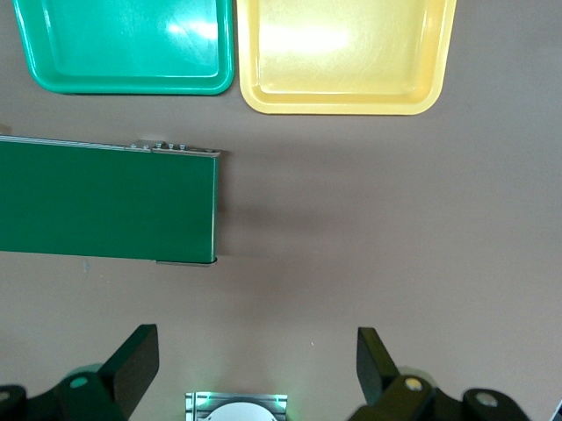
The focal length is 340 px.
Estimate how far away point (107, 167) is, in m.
0.417
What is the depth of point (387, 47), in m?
0.446
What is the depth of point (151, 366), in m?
0.143
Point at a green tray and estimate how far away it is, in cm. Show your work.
Position in the image: (124, 45)
Edge pixels: (23, 47), (233, 47)
Span in the image = 233 - 23 = 210 px
Real span ≈ 25.3 cm
Depth = focal length · real span / span in the image = 340 · 25.3 / 210 = 41.0 cm
